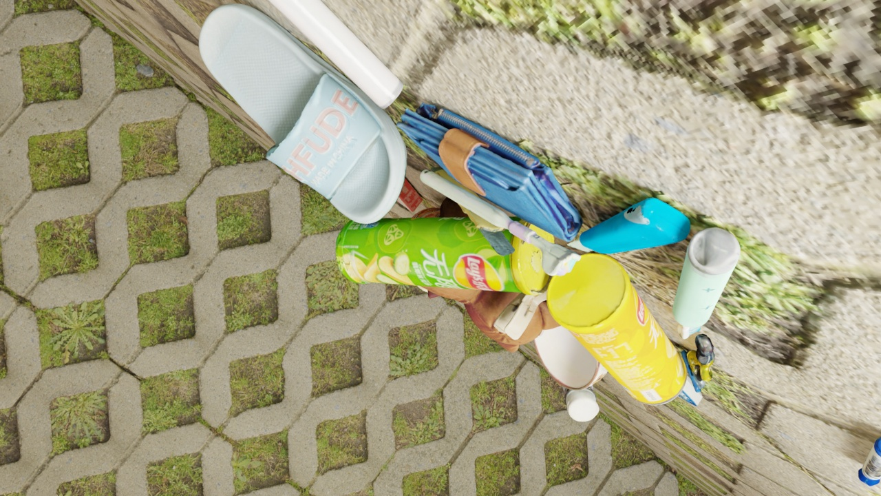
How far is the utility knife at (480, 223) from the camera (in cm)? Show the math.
Edges: (435, 168), (511, 253)
Physical span across the line of sight ≈ 10.1 cm
Span in the image = sqrt((511 - 435)^2 + (253 - 168)^2) = 114 px
Focal length ≈ 630 px
Depth = focal length * physical span / span in the image = 630 * 10.1 / 114 = 55.8 cm
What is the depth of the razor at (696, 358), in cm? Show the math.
Edges: (696, 335), (710, 380)
Physical span across the line of sight ≈ 4.3 cm
Span in the image = sqrt((710 - 696)^2 + (380 - 335)^2) = 47 px
Depth = focal length * physical span / span in the image = 630 * 4.3 / 47 = 57.6 cm
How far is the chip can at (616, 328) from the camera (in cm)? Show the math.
Edges: (573, 267), (668, 401)
Physical span across the line of sight ≈ 15.6 cm
Span in the image = sqrt((668 - 573)^2 + (401 - 267)^2) = 164 px
Depth = focal length * physical span / span in the image = 630 * 15.6 / 164 = 59.9 cm
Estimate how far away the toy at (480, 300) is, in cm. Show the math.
Edges: (414, 214), (529, 341)
Physical span across the line of sight ≈ 19.7 cm
Span in the image = sqrt((529 - 414)^2 + (341 - 214)^2) = 171 px
Depth = focal length * physical span / span in the image = 630 * 19.7 / 171 = 72.6 cm
